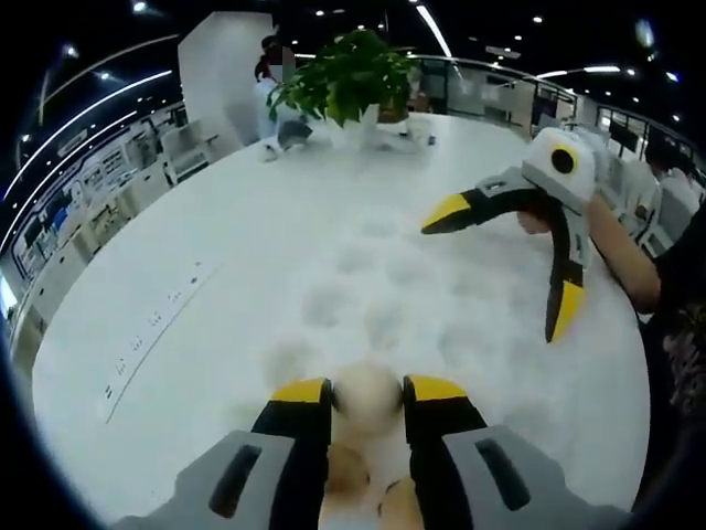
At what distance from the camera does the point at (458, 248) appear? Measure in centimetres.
20.9 centimetres
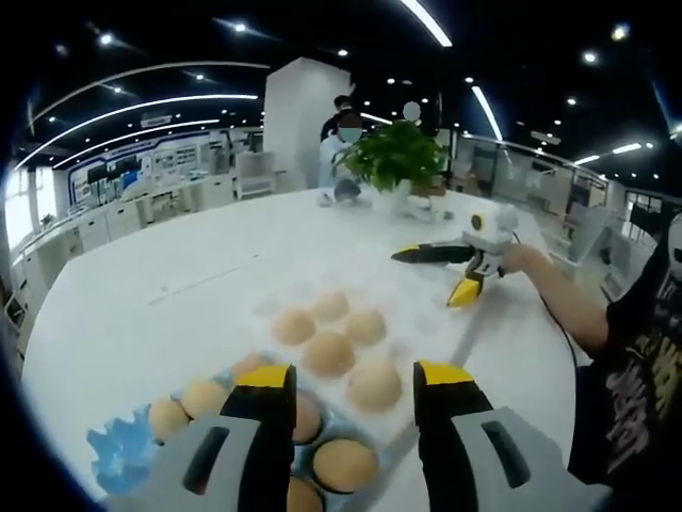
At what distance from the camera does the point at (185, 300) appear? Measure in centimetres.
28.7 centimetres
